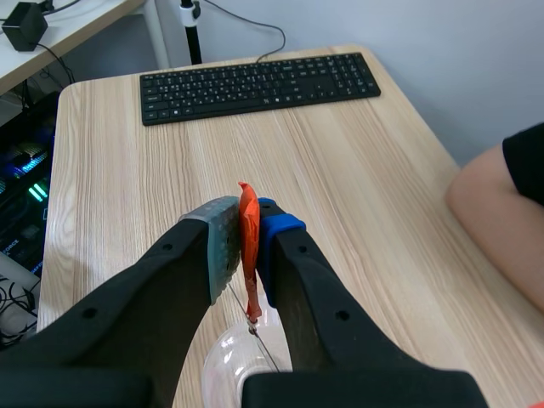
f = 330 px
Estimate depth: the point at (43, 110). Measure in centimetres. 89.8cm.
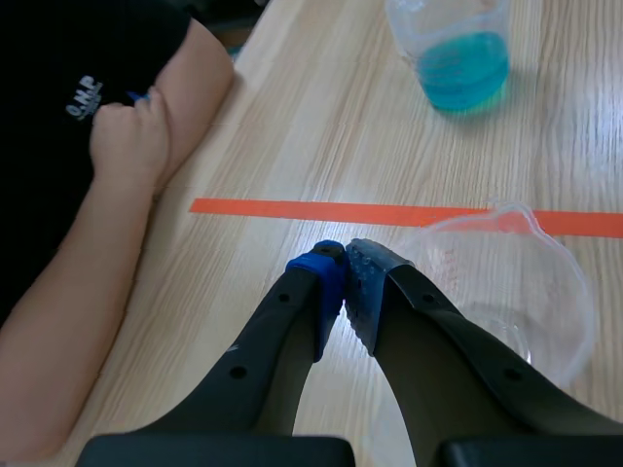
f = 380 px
Estimate depth: the point at (104, 280). Measure in centimetres. 36.6cm.
